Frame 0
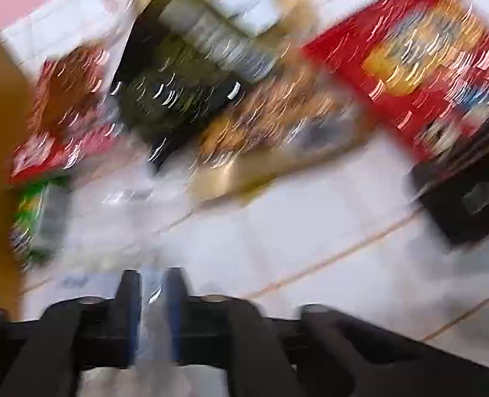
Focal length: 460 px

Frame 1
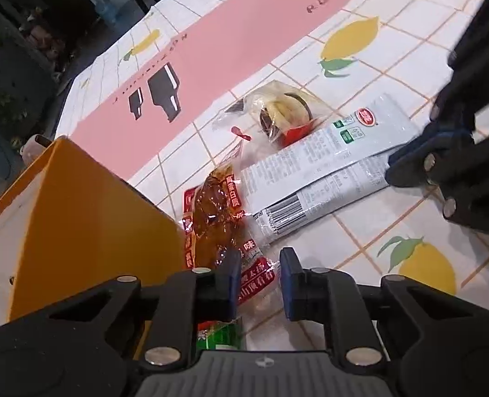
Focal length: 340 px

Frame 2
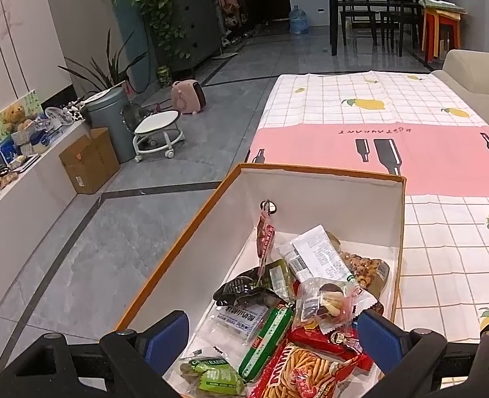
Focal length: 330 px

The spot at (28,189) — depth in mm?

Around 1285 millimeters

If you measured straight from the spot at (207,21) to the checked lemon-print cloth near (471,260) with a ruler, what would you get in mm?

Around 3839 millimeters

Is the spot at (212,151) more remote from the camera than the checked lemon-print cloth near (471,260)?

Yes

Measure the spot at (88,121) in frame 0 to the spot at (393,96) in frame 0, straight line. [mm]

Around 158 millimeters

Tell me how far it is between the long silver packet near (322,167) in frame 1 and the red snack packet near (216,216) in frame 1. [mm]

Around 69 millimeters

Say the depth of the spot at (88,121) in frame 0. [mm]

Around 231 millimeters

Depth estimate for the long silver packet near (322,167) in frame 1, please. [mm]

Around 197 millimeters

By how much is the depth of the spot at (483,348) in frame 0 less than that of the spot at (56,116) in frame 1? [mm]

2536 millimeters

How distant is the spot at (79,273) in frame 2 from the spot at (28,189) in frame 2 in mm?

Around 527 millimeters

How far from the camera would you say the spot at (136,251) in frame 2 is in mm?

Around 1141 millimeters

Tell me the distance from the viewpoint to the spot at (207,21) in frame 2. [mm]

Around 3456 millimeters

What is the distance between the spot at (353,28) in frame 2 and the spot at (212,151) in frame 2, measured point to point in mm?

Around 3730 millimeters

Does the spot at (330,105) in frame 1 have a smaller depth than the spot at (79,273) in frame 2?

Yes

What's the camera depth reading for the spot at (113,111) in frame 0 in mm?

Around 232 millimeters

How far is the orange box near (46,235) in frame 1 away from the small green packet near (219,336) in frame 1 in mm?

Around 96 millimeters

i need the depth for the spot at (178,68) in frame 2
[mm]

Around 3052 millimeters

